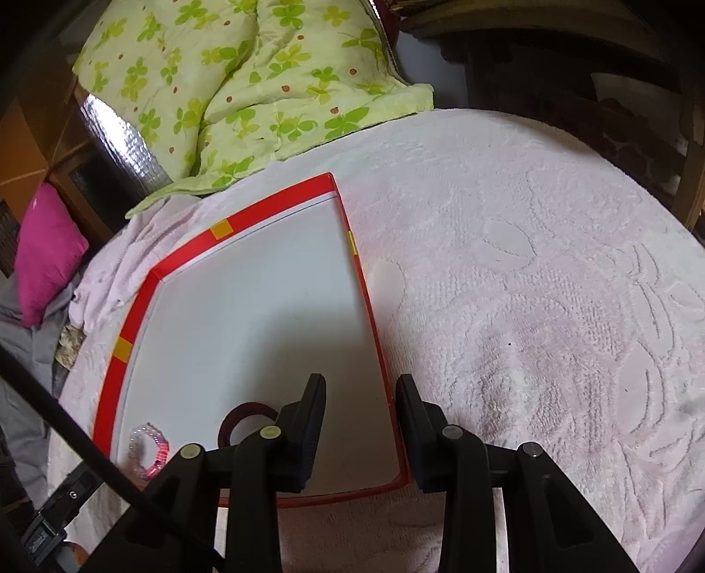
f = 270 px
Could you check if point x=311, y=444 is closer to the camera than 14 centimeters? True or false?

True

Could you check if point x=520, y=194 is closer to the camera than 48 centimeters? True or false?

True

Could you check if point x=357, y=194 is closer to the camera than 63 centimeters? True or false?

True

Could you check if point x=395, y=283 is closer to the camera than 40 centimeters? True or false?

True

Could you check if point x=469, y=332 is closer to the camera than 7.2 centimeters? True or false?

False

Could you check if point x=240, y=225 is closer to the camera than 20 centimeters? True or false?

False

